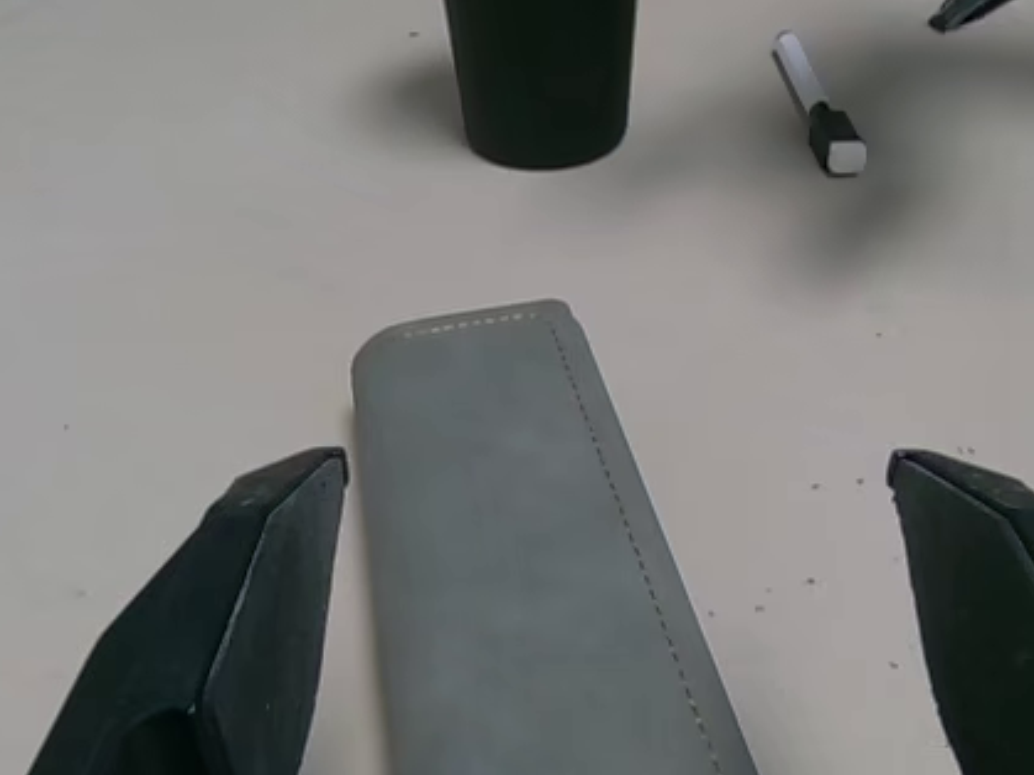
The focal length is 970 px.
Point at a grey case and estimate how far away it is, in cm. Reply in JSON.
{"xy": [554, 687], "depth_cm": 16.2}
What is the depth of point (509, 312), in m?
0.235
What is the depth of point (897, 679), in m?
0.187
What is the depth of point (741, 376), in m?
0.256
